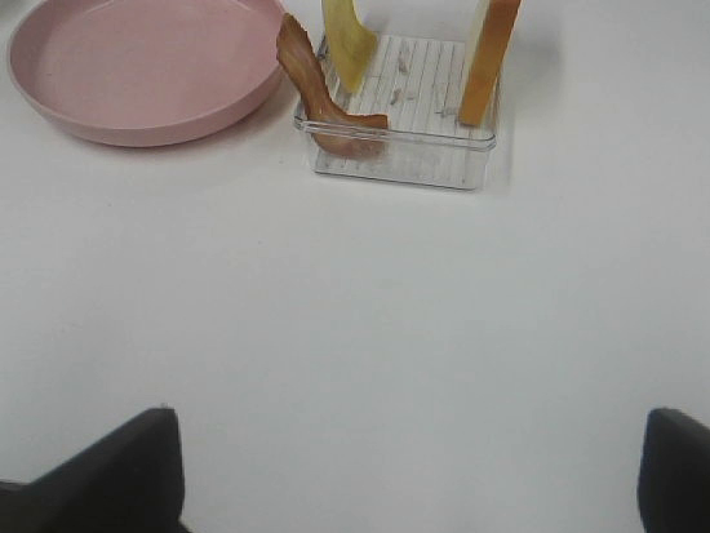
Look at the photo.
Query: Suppose a robot must pull the white bread slice located at <478, 78>, not push it, so it lines up with the image centre. Which side of the white bread slice located at <478, 78> should the gripper hold, left or right?
Result: left
Query: After a 90-degree clockwise rotation of the image, is the white bread slice located at <478, 78> positioned below or above the yellow cheese slice located at <351, 41>?
Result: below
